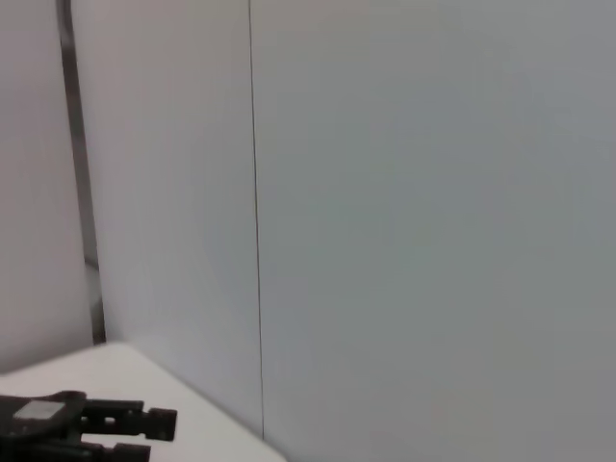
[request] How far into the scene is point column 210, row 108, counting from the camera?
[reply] 62.7 centimeters
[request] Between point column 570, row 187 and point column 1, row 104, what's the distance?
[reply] 75.5 centimeters
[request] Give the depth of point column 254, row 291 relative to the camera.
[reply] 61.2 centimeters
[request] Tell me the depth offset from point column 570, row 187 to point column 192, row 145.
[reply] 31.1 centimeters
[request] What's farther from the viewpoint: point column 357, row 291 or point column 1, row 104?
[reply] point column 1, row 104
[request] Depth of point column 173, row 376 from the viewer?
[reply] 78.5 centimeters
